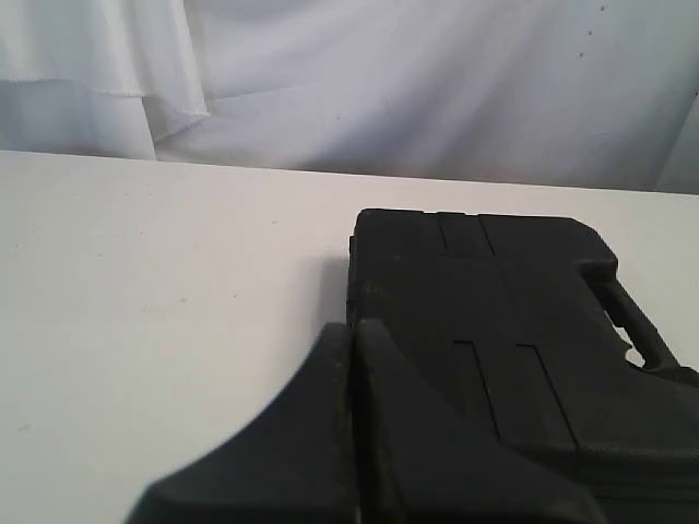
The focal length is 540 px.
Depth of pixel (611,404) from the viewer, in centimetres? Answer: 29.4 centimetres
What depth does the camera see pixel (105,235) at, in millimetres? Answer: 544 millimetres
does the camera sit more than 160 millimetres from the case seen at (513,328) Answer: yes
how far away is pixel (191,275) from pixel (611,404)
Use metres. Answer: 0.347 metres
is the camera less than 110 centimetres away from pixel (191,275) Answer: yes
